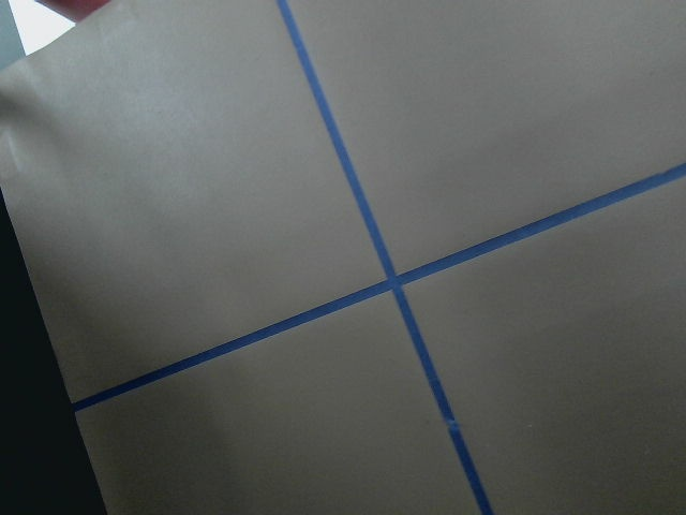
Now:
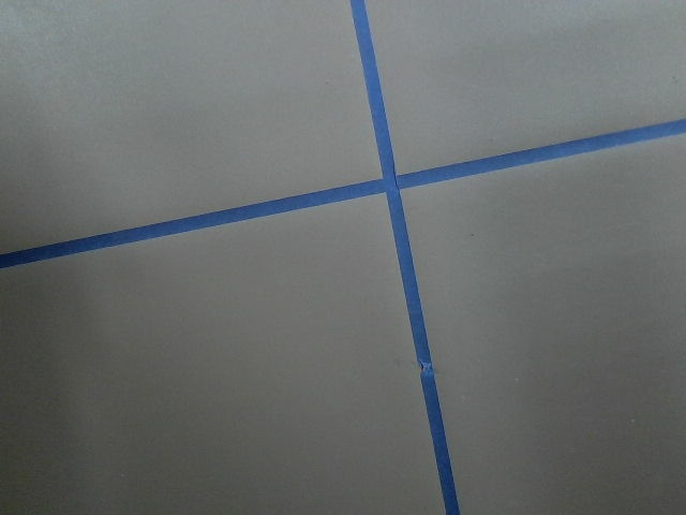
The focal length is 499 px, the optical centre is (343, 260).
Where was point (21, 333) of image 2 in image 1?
[164, 430]
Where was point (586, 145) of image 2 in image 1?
[545, 223]
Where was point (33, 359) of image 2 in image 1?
[173, 448]
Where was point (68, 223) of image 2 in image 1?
[181, 349]
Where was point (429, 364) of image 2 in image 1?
[453, 421]
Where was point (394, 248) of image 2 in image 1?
[407, 331]
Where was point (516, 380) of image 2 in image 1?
[528, 426]
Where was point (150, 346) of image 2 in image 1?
[247, 429]
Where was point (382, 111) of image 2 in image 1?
[377, 230]
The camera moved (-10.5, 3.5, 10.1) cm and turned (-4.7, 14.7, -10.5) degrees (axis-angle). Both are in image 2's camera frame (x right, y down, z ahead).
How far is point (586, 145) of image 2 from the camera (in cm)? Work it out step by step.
Same point in image 1: (545, 223)
Lens distortion: small
With the camera's turn undone = (545, 223) rotated by (4.7, -14.7, 10.5) degrees = (415, 209)
Parallax in x = 415 − 586 = -171 px
Pixels from centre = 415 − 343 = 72 px
Depth = (focal length × move right − pixels from centre × move ahead) ÷ parallax = (499 × (-10.5) − 72 × 10.1) ÷ (-171) = (-5239.5 − 727.2) ÷ (-171) = -5966.7 ÷ (-171) = 34.9 cm
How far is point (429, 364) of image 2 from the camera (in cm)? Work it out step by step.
Same point in image 1: (453, 421)
Lens distortion: small
With the camera's turn undone = (453, 421) rotated by (4.7, -14.7, 10.5) degrees = (297, 380)
Parallax in x = 297 − 429 = -132 px
Pixels from centre = 297 − 343 = -46 px
Depth = (focal length × move right − pixels from centre × move ahead) ÷ parallax = (499 × (-10.5) − (-46) × 10.1) ÷ (-132) = (-5239.5 − (-464.6)) ÷ (-132) = -4774.9 ÷ (-132) = 36.2 cm
